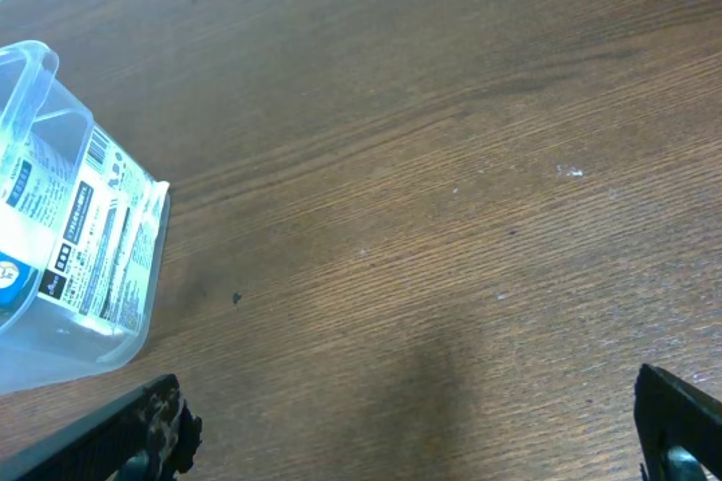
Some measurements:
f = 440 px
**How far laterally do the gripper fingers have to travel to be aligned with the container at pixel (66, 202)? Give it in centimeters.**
13.6 cm left

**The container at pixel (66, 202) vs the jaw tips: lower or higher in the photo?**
higher

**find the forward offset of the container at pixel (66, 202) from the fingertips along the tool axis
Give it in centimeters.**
9.6 cm

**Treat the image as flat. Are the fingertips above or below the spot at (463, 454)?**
above

